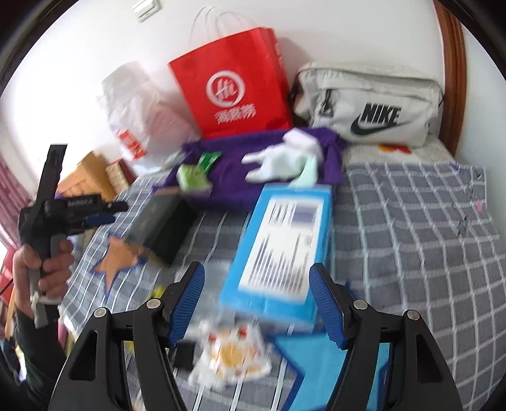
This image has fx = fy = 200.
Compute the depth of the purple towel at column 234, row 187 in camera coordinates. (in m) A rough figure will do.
0.36 meters.

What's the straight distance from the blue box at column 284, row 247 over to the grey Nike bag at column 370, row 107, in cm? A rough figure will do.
33 centimeters.

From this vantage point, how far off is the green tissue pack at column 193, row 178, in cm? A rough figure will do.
34 centimeters.

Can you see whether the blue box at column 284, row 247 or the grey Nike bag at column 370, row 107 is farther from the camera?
The grey Nike bag.

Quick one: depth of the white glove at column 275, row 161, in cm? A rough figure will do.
31 centimeters.

